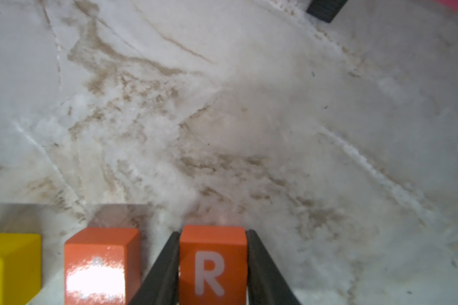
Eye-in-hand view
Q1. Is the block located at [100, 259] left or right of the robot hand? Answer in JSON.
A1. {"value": "left"}

